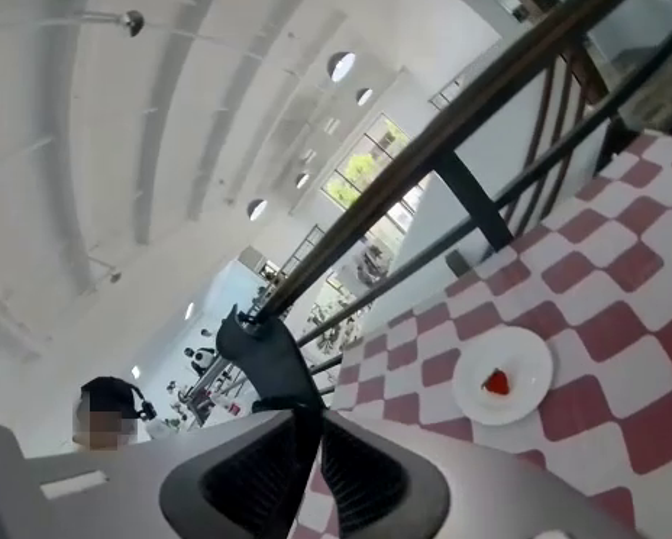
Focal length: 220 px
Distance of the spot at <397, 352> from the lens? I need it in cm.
48.8
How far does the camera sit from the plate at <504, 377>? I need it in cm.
25.8
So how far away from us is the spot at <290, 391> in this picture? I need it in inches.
27.0
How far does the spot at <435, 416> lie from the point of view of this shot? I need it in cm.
29.6
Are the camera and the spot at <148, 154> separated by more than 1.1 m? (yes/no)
yes
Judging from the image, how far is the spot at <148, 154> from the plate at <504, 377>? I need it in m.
4.220
